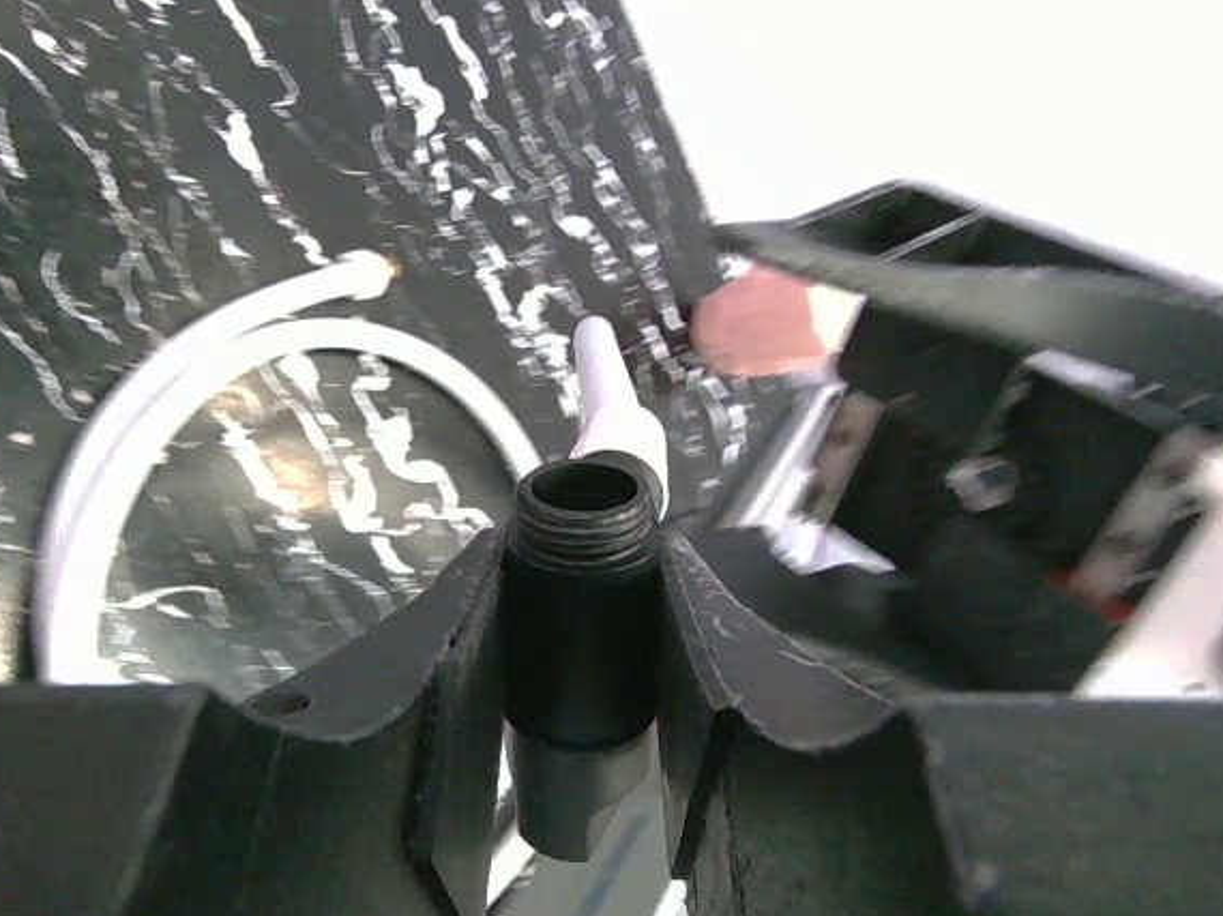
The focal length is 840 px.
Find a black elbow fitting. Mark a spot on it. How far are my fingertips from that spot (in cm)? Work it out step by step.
Where the fingertips would meet: at (578, 541), depth ≈ 14.9 cm
Black elbow fitting: at (582, 537), depth ≈ 11.7 cm
Forward = object depth − fingertip depth = 11.7 − 14.9 = -3.2 cm
Right of the fingertips ≈ 0.1 cm
Down from the fingertips ≈ -0.5 cm
Distance = √(forward² + right² + down²) = √((-3.2)² + 0.1² + (-0.5)²) = 3.2 cm
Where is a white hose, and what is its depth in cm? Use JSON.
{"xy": [222, 348], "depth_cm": 35.9}
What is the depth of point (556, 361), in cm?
54.6
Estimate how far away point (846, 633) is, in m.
0.225
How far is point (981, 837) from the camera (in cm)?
3.2
